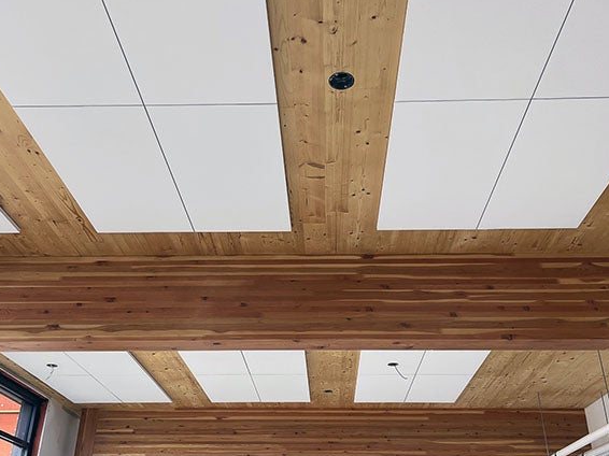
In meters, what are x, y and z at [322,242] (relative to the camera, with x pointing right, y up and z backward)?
(0.10, -0.08, -3.84)

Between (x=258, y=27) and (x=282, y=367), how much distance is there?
13.2 ft

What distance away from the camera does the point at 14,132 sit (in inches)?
117

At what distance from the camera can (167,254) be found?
4.04m

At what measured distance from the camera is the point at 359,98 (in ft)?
8.92

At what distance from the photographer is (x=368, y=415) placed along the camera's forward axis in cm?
739

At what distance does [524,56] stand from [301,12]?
32.0 inches

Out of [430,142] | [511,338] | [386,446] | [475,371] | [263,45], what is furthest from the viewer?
[386,446]

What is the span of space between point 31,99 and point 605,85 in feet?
7.28

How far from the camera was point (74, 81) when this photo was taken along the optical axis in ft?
8.56

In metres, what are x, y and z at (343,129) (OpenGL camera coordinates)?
(0.17, 0.42, -2.90)

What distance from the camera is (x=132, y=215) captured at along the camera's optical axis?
11.6 ft

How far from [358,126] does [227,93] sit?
0.59 meters

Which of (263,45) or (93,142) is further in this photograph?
(93,142)

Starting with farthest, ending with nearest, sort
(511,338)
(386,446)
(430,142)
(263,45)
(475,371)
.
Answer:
(386,446) > (475,371) > (511,338) > (430,142) > (263,45)

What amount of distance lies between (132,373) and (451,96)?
4537 mm

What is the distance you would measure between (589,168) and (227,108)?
1653 millimetres

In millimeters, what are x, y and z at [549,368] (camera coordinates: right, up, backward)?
(2192, -1257, -6020)

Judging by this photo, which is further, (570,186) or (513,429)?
(513,429)

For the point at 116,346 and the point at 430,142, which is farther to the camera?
the point at 116,346

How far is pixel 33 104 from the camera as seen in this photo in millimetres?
2734

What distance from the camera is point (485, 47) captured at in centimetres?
240

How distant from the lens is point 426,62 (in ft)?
8.09
